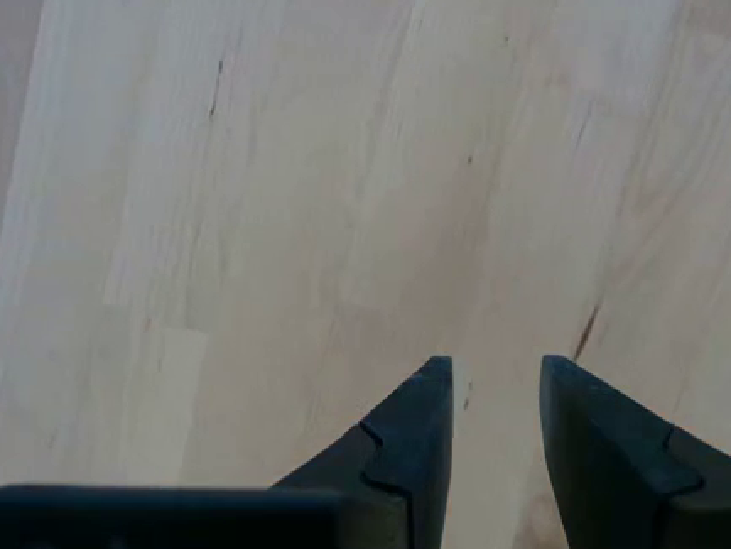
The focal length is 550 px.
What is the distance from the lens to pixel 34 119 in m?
0.23

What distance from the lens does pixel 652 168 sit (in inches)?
7.80

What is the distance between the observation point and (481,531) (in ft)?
0.70

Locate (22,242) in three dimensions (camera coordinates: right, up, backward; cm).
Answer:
(-13.6, 1.3, -23.5)

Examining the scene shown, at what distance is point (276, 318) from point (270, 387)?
2.8 cm

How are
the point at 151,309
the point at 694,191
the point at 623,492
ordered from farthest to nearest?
1. the point at 151,309
2. the point at 694,191
3. the point at 623,492

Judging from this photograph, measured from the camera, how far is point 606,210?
20.1 cm

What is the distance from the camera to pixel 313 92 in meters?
0.22

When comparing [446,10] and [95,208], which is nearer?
[446,10]

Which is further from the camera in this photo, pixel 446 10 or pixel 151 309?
pixel 151 309

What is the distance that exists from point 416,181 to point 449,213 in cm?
1.8

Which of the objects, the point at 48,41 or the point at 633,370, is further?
the point at 48,41

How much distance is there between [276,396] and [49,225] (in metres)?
0.11

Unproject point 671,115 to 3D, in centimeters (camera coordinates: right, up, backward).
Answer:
(11.6, 6.1, -19.6)

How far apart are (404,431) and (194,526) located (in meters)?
0.04

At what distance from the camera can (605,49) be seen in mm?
199

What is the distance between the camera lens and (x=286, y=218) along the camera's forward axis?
0.22 meters

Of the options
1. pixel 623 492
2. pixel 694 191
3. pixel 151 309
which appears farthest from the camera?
pixel 151 309

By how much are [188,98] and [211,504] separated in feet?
0.70

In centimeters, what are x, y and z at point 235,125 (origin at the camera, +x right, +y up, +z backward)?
(-5.0, 5.8, -22.1)

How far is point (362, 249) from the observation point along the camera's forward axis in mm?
216

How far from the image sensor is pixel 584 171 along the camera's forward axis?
202mm
